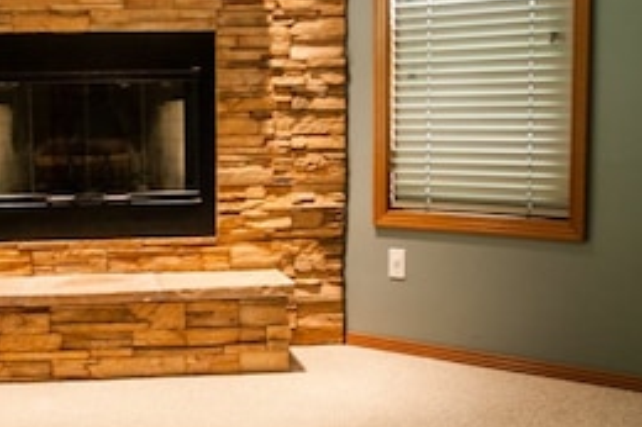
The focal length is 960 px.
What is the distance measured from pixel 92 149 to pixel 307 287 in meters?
1.15

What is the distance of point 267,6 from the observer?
13.8ft

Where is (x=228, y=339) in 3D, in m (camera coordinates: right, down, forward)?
(-0.38, 0.52, 3.90)

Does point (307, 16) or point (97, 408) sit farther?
point (307, 16)

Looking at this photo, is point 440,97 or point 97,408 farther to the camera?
point 440,97

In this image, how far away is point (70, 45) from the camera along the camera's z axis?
13.3ft

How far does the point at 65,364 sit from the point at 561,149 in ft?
7.01

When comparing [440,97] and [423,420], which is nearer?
[423,420]

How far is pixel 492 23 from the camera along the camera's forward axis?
4002 millimetres

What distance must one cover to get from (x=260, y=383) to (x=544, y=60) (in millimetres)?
1689

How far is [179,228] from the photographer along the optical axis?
4218mm

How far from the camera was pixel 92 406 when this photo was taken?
3.45 meters

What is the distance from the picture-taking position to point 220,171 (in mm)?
4223

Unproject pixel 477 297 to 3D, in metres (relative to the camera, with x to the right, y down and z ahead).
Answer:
(0.64, 0.35, 4.10)

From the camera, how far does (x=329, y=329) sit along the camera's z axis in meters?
4.41

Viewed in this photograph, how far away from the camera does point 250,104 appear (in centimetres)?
424

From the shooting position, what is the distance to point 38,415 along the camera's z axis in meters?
3.33

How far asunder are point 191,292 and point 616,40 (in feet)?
6.14

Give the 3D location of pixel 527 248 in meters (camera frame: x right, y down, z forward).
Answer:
(0.81, 0.14, 3.99)

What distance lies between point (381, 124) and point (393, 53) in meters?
0.31

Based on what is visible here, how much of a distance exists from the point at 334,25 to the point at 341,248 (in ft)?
3.25
